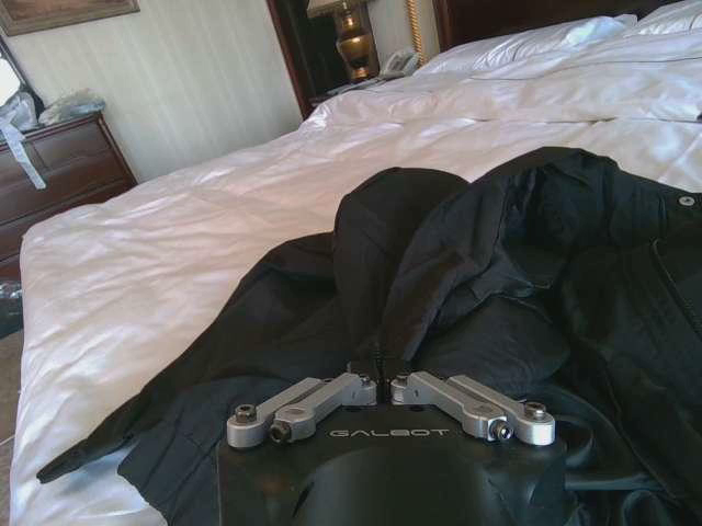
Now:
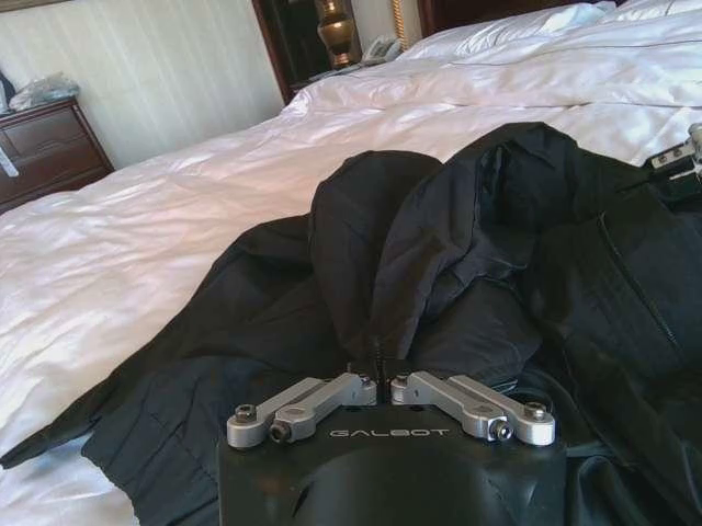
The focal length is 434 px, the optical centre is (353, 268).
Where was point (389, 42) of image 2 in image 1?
[407, 56]
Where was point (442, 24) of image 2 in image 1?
[460, 39]
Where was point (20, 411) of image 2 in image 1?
[53, 424]
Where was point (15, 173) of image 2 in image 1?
[43, 186]
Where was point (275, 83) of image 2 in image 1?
[294, 97]
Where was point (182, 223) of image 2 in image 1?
[206, 237]
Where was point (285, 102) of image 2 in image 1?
[304, 116]
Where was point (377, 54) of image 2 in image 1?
[395, 68]
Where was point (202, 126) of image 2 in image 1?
[221, 139]
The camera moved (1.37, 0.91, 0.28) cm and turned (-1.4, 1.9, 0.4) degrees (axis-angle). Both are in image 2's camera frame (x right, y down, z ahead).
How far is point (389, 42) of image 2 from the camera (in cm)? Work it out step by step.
Match in image 1: (407, 56)
Lens distortion: small
Corrected for the turn = (407, 56) rotated by (1.4, -1.9, -0.4) degrees = (391, 43)
Disparity in x = 391 − 389 = 2 px, too small to triangulate
Estimated depth ≈ 236.3 cm
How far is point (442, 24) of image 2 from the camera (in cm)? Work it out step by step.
Match in image 1: (460, 39)
Lens distortion: small
Corrected for the turn = (460, 39) rotated by (1.4, -1.9, -0.4) degrees = (445, 26)
Disparity in x = 445 − 442 = 3 px, too small to triangulate
Estimated depth ≈ 220.7 cm
